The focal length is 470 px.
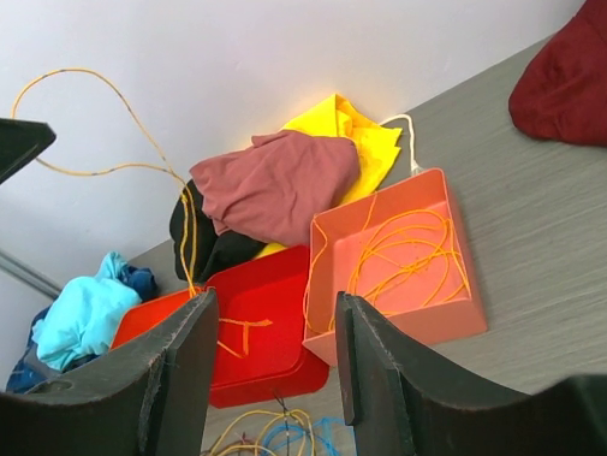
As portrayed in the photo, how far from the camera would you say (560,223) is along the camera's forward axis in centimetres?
50.3

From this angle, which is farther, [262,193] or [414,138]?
[414,138]

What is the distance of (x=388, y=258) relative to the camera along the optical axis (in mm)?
602

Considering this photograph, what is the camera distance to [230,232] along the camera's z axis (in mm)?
715

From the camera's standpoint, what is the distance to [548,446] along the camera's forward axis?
40 mm

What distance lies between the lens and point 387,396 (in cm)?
8.5

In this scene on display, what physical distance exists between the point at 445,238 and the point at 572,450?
55.5 cm

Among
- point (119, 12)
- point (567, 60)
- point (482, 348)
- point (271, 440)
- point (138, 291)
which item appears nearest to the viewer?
point (482, 348)

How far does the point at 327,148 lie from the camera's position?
687mm

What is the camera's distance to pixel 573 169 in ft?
1.760

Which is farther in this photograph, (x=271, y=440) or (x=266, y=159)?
(x=266, y=159)

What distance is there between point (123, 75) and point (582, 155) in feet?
2.073

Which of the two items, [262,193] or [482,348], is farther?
[262,193]

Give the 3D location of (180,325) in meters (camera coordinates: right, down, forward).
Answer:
(-0.030, 0.023, 0.111)

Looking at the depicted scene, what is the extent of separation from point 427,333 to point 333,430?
14.5 cm

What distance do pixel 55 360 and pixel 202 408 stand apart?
2.574 ft

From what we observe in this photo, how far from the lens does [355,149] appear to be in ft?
2.227

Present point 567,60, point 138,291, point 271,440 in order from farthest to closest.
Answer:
point 138,291, point 567,60, point 271,440

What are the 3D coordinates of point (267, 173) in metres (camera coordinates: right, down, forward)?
(-0.052, -0.076, 0.672)

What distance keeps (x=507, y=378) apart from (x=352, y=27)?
1.648 ft

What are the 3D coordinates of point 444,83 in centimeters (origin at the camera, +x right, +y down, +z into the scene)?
(21.6, -22.2, 74.4)

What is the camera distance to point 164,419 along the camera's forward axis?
86 millimetres

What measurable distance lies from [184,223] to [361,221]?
313 mm
